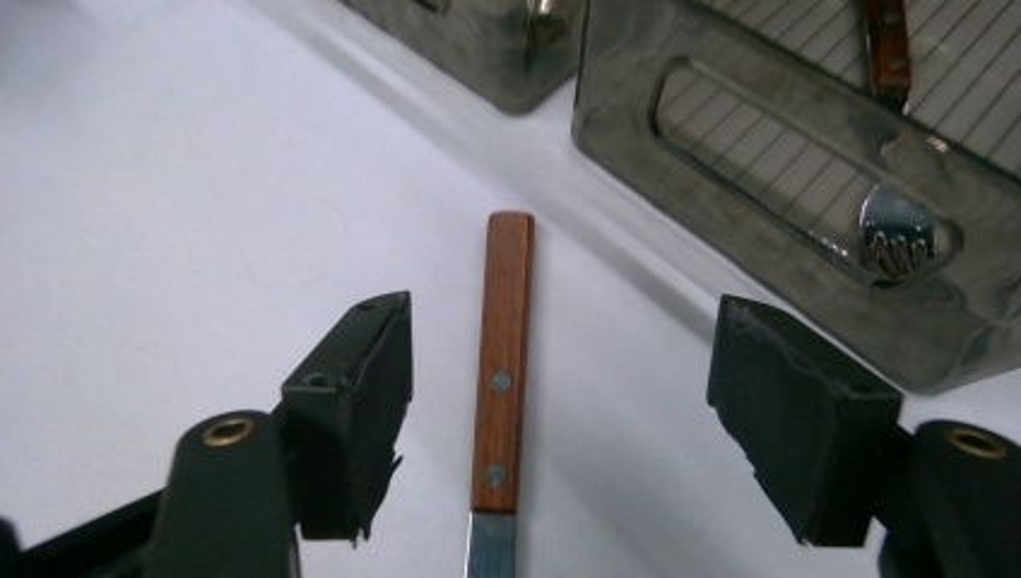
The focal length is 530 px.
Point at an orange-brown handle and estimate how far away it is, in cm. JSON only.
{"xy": [511, 225], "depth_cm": 18.1}
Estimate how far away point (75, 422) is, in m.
0.165
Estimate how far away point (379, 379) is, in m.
0.080
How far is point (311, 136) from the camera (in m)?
0.214
